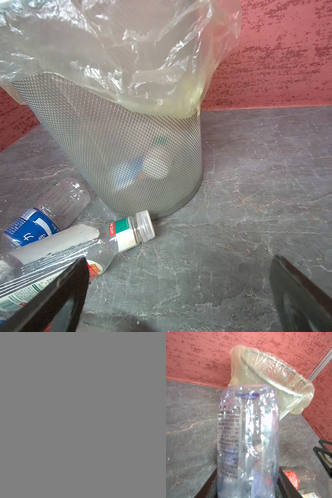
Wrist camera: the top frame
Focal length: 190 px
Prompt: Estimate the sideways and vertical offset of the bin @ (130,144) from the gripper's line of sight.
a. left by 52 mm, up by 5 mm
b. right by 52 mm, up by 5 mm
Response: a.

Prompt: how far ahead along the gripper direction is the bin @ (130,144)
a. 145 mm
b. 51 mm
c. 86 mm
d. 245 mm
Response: a.

